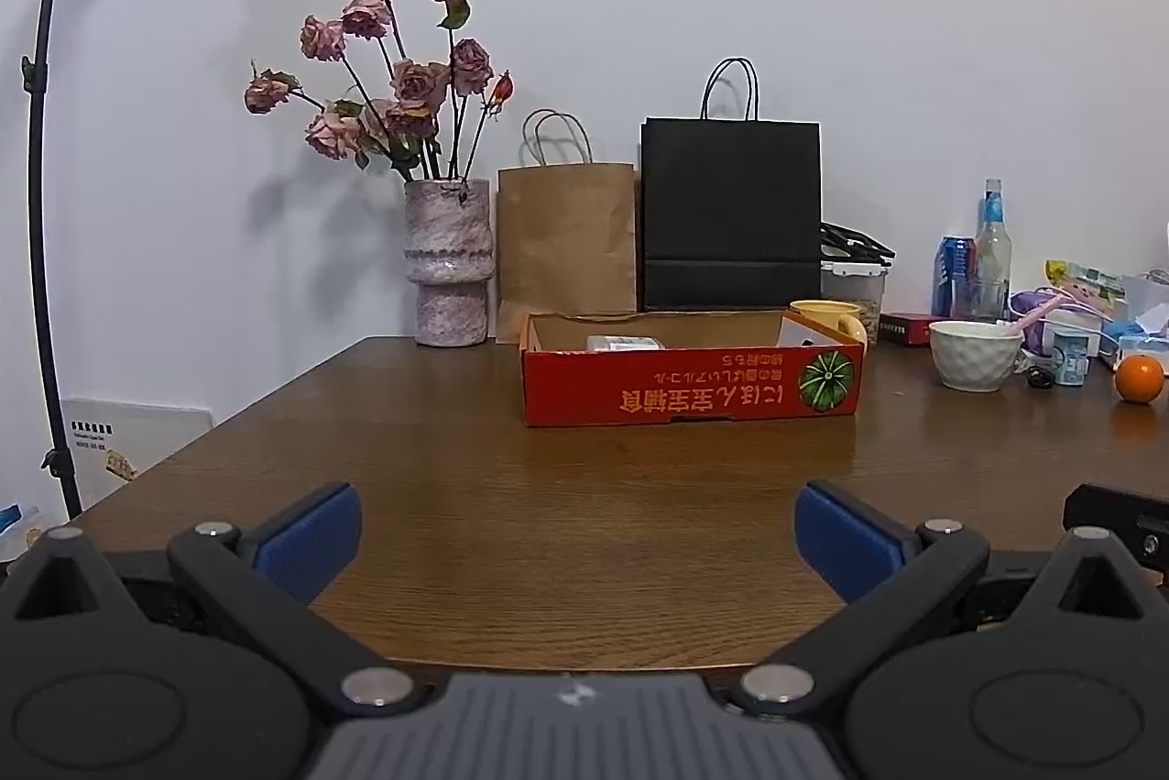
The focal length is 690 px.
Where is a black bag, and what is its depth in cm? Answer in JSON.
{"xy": [731, 215], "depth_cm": 93.1}
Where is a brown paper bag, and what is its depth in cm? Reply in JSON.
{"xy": [566, 247], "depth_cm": 99.3}
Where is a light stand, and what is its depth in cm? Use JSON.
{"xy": [38, 148], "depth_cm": 73.5}
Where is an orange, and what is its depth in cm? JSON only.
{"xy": [1136, 379], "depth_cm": 59.1}
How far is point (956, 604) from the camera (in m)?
0.079
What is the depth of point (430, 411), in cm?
67.0
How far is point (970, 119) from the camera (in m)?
0.989
